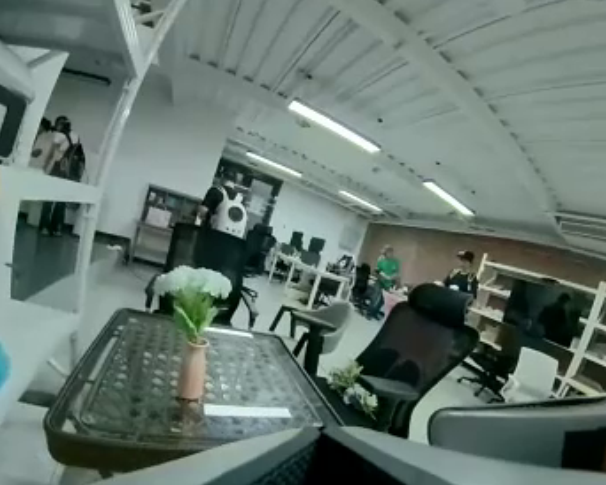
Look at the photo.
Q1. Give me the depth of the vase. In feet, please.
A1. 1.6

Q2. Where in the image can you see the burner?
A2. not in this picture

Q3. Could you estimate how far the spot at column 123, row 374 is from the camera (feet)?
A3. 1.6

